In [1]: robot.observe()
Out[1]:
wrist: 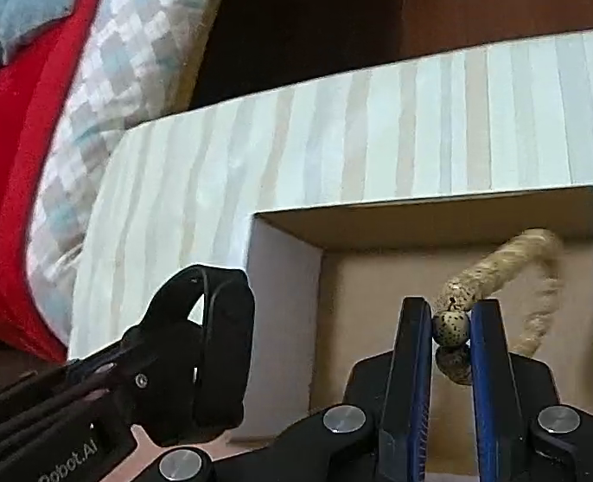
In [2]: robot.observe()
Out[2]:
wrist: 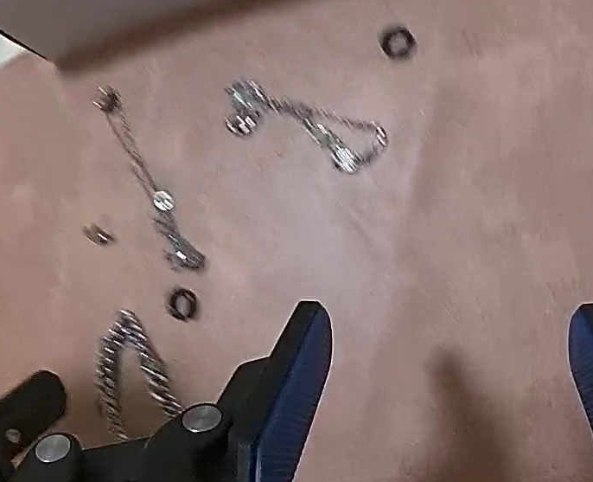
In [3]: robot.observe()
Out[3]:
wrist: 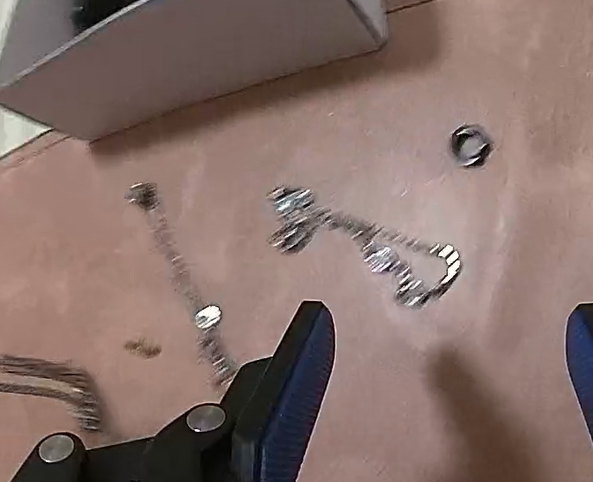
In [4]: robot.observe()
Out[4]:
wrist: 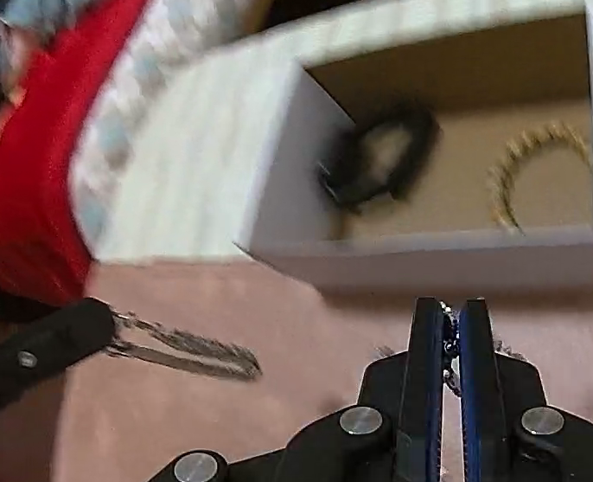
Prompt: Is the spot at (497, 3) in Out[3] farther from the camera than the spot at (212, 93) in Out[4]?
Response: no

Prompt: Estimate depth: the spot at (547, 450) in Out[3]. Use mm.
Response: 142 millimetres

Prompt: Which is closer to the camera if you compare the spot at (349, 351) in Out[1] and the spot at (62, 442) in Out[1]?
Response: the spot at (62, 442) in Out[1]

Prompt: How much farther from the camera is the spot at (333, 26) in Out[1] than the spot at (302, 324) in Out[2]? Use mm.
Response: 909 millimetres

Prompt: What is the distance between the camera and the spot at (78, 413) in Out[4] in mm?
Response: 440 millimetres

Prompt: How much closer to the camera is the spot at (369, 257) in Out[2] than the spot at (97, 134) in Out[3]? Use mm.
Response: 74 millimetres

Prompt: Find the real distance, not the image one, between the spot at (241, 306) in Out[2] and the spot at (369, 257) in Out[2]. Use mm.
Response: 56 millimetres

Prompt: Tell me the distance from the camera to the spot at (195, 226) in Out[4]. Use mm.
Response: 424 millimetres

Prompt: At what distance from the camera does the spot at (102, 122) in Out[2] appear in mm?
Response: 261 millimetres

